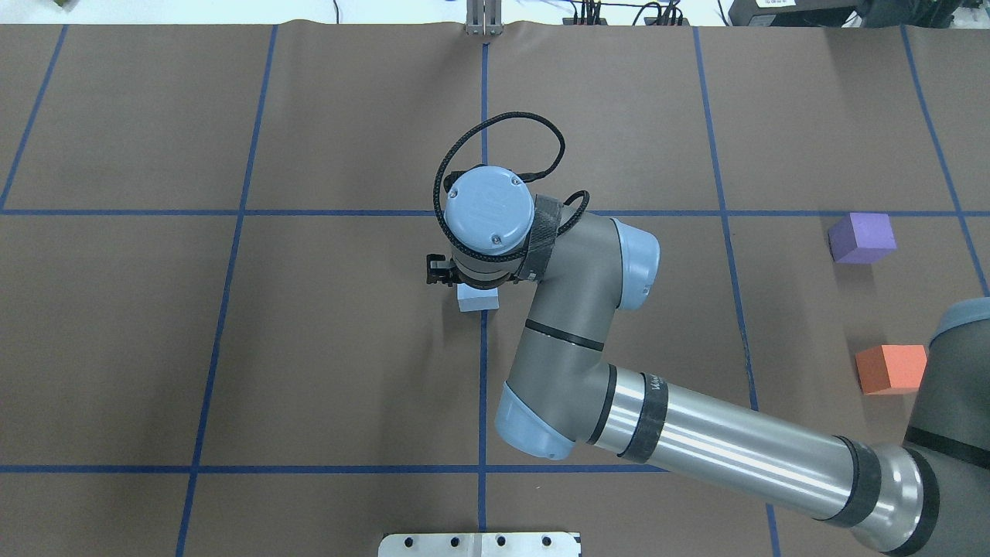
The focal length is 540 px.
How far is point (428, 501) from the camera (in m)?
0.740
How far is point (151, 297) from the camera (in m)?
0.834
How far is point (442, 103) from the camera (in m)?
0.978
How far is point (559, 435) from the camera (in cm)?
46.9
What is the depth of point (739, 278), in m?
0.859
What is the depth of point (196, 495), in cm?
73.8
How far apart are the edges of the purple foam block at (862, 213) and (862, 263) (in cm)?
8.0
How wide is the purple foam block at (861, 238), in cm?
8.8
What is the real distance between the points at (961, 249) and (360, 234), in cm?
98.7
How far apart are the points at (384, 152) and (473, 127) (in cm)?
16.2
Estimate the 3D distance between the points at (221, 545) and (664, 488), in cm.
60.2
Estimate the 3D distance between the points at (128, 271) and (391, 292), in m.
0.419
